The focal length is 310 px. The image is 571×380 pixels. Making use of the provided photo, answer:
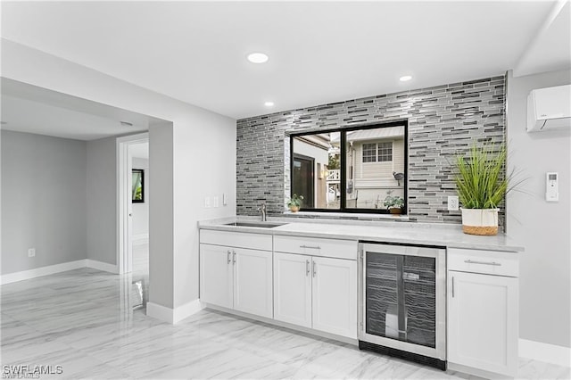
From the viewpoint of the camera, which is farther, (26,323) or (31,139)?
(31,139)

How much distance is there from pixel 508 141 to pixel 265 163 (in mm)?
2440

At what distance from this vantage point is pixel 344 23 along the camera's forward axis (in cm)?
175

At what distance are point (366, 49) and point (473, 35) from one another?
0.64m

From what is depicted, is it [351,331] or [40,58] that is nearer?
[40,58]

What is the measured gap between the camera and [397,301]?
7.73ft

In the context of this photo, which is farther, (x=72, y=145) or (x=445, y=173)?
(x=72, y=145)

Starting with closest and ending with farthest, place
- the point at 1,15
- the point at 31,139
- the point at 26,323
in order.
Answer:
the point at 1,15
the point at 26,323
the point at 31,139

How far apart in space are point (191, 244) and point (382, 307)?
6.62ft

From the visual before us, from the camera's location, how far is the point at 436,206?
2799 millimetres

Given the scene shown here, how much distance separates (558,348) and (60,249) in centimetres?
637

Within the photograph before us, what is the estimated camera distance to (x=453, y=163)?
272cm

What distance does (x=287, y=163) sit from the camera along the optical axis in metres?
3.77

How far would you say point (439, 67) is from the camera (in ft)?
7.79

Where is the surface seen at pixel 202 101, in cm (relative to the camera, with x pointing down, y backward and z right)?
(-93, -319, -86)

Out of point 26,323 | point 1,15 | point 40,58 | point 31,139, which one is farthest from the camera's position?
point 31,139

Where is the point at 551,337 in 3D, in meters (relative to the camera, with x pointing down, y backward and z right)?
(1.10, -2.28, 1.99)

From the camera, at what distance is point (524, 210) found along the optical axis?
236cm

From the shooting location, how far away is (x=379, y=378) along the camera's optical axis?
211 centimetres

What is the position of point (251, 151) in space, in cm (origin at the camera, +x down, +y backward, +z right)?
(-50, -389, -44)

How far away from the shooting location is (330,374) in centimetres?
217

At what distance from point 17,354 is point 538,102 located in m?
4.39

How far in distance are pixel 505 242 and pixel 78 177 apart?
6.05 metres
